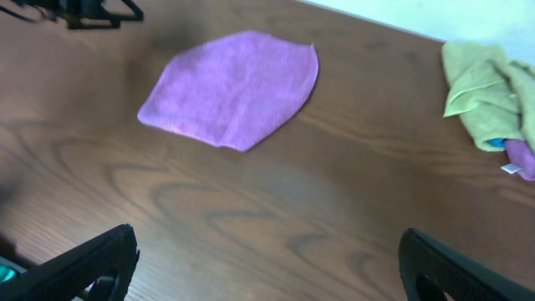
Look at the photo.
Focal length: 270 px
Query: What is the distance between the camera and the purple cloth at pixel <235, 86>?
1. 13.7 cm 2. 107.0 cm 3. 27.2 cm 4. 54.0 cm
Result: 4. 54.0 cm
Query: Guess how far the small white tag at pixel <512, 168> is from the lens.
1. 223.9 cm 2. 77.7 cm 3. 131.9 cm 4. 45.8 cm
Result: 4. 45.8 cm
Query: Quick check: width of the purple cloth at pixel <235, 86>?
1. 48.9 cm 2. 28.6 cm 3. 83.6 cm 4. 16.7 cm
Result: 2. 28.6 cm
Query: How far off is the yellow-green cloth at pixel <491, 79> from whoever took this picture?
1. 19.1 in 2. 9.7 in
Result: 1. 19.1 in
